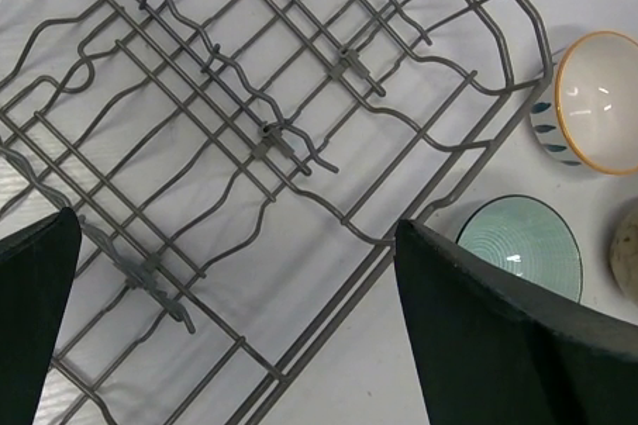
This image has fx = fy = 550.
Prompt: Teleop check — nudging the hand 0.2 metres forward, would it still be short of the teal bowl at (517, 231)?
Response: no

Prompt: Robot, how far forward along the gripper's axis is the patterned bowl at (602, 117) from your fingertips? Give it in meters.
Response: about 0.252 metres

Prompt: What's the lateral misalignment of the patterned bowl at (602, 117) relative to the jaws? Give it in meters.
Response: 0.299 metres to the right

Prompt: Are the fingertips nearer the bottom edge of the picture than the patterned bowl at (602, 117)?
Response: yes

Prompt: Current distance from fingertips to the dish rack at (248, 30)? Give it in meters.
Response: about 0.271 metres

